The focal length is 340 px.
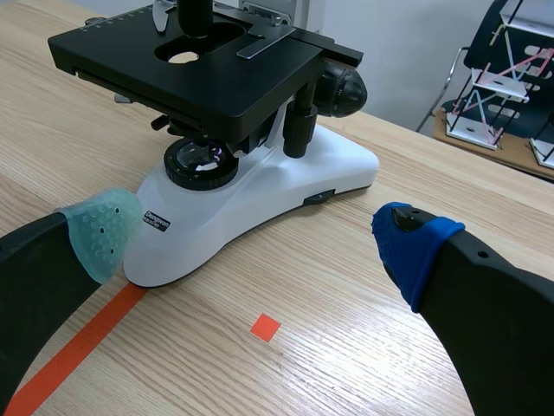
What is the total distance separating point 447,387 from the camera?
0.894ft

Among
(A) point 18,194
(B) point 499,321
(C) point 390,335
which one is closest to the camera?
(B) point 499,321

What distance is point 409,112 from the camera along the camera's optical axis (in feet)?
4.552

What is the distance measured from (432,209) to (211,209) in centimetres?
27.9

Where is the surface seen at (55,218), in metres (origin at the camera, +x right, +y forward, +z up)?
(-0.060, 0.088, -0.003)

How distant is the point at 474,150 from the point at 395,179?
77.9cm

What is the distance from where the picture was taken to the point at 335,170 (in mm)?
370

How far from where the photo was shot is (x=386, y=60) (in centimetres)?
127.5

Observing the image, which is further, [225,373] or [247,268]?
[247,268]

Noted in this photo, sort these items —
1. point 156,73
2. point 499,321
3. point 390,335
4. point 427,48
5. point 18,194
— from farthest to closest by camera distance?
point 427,48 → point 18,194 → point 390,335 → point 156,73 → point 499,321

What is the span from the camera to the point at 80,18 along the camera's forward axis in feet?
2.179

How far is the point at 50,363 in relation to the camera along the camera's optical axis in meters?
0.246

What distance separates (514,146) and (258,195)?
1.111 metres

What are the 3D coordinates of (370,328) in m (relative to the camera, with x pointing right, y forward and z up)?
(0.078, 0.299, -0.108)

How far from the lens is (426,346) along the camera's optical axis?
294 millimetres

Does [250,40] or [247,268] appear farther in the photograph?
[247,268]

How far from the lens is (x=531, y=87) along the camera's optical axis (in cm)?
106.9

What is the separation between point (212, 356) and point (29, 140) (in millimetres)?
349

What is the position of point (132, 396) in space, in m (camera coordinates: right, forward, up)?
(-0.107, 0.239, -0.136)

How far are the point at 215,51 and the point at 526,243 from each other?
40.7 cm

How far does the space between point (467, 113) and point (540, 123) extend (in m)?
0.242

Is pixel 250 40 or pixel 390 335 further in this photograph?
pixel 390 335

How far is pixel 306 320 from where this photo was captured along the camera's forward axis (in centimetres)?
29.7
